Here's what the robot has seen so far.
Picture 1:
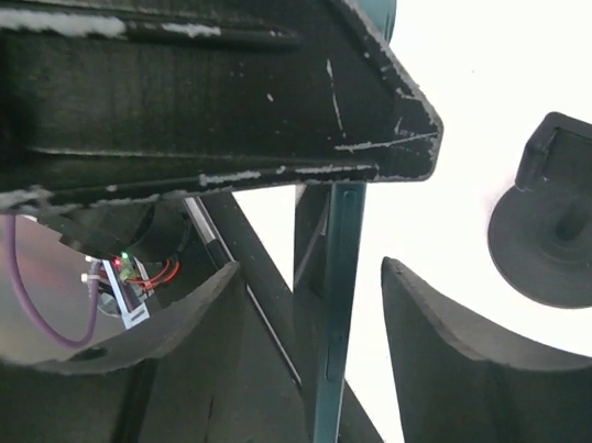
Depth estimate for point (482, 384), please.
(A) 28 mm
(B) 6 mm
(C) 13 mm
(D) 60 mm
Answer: (D)
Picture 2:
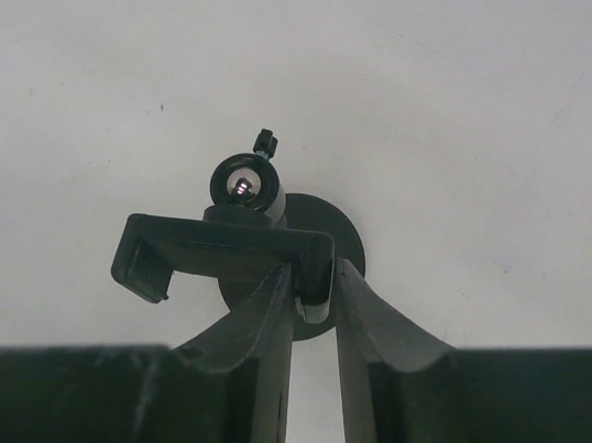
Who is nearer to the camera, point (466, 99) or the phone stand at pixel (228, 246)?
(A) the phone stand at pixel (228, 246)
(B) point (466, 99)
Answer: (A)
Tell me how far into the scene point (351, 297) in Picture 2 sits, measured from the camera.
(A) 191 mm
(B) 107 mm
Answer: (B)
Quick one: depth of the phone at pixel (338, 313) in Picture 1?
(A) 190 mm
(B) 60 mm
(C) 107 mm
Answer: (C)
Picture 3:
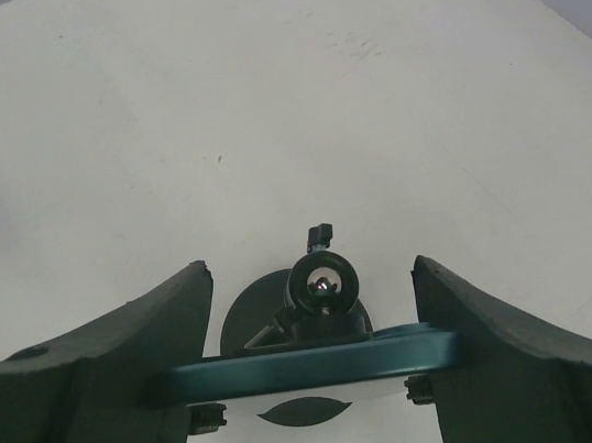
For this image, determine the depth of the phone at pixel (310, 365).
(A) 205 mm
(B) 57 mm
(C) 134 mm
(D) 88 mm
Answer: (D)
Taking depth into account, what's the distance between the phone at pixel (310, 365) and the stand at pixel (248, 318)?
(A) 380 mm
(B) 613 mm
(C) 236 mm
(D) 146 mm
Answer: (C)
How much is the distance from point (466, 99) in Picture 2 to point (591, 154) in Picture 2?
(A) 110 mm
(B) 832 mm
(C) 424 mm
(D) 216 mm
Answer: (A)
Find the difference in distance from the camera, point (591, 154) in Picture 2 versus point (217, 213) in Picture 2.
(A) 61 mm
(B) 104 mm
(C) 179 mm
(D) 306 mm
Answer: (C)
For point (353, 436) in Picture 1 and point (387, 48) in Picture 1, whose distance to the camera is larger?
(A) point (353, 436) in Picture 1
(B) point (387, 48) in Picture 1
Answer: (A)
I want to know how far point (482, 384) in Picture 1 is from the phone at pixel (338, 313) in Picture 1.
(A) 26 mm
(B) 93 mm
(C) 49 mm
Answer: (C)
